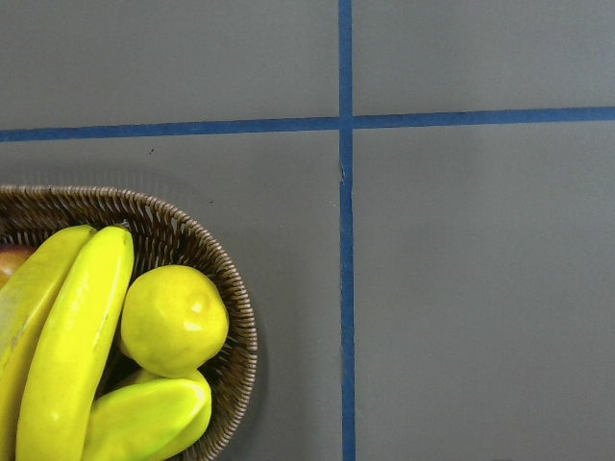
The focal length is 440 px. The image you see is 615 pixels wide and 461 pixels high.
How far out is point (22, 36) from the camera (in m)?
0.37

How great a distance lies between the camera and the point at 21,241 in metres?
0.36

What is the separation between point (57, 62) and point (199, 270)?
214mm

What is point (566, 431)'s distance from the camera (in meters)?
0.34

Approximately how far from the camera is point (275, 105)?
353mm

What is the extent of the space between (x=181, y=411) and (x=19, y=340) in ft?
0.36

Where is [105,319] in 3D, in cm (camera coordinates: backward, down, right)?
(-28.6, 5.8, -13.1)

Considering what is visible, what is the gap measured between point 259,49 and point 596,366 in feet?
1.17

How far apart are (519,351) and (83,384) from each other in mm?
308

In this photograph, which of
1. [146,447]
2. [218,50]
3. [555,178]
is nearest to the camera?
[146,447]

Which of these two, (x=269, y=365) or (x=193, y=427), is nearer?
(x=193, y=427)

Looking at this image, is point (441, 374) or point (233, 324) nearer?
point (233, 324)

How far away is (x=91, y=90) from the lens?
1.206 ft

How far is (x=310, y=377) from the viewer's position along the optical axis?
0.35m

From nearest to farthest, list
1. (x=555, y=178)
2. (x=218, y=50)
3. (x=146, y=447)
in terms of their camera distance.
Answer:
(x=146, y=447) → (x=555, y=178) → (x=218, y=50)

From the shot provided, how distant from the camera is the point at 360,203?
0.35 metres

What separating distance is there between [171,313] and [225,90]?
0.593 ft

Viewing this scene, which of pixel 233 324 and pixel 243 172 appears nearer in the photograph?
pixel 233 324

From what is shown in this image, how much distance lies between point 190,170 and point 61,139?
11.4cm

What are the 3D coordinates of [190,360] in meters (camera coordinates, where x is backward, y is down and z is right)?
(-0.293, 0.087, -0.078)

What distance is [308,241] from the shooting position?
0.35 meters

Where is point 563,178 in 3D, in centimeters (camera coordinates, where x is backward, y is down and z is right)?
(-33.4, -3.8, 19.2)

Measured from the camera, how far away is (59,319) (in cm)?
27.8
